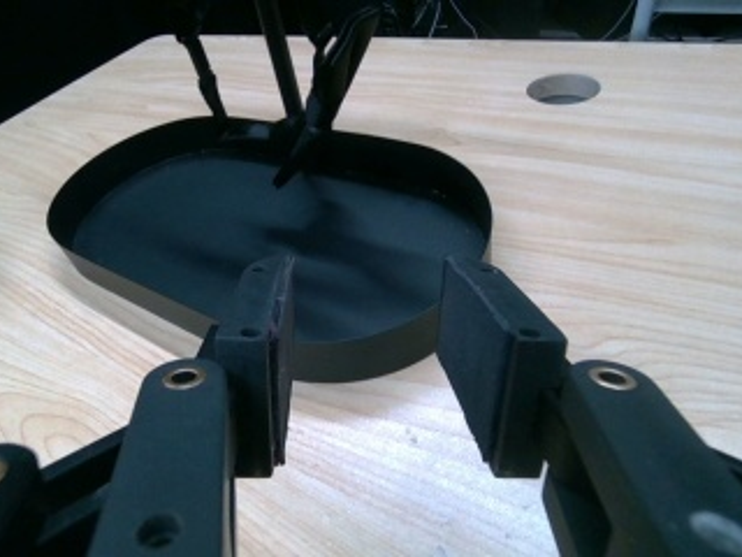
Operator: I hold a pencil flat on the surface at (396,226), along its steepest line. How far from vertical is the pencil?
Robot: Roughly 90°.
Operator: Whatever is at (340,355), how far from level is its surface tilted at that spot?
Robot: Roughly 88°.
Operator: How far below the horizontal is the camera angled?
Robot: Roughly 44°.
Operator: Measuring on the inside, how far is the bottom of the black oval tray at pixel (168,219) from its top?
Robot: Roughly 27 mm.
